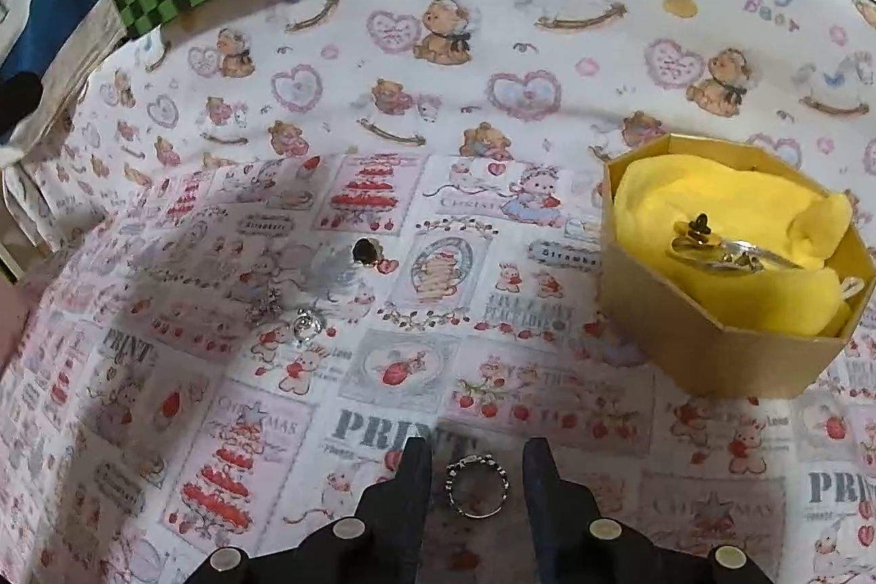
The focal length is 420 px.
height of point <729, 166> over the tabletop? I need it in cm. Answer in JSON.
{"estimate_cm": 3.2}
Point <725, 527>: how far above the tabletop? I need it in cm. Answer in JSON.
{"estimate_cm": 0.0}
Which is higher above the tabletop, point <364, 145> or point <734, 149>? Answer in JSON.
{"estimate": "point <734, 149>"}
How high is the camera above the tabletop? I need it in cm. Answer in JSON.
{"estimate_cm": 13.3}
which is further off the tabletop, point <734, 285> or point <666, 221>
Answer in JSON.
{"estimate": "point <734, 285>"}
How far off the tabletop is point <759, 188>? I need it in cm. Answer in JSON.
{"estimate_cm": 3.2}
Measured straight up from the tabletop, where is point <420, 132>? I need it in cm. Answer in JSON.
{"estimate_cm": 2.5}
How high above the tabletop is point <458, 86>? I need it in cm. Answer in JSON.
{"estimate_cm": 5.4}
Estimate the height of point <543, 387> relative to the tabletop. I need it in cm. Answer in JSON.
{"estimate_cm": 0.0}
